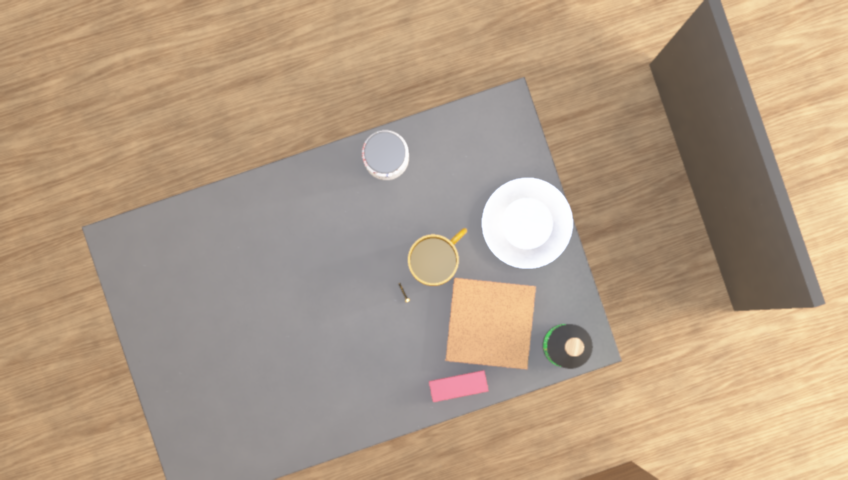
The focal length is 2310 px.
what is distance of the plate located at <527, 223> to the camera
Round it.
4.1 metres or so.

Checking: how far is the point at <471, 310> from my camera right now? Round it.
Somewhere near 4.1 metres.

From the point at <498, 343>, how far is the jar located at <385, 155>? Round it.
Estimated: 0.4 metres.

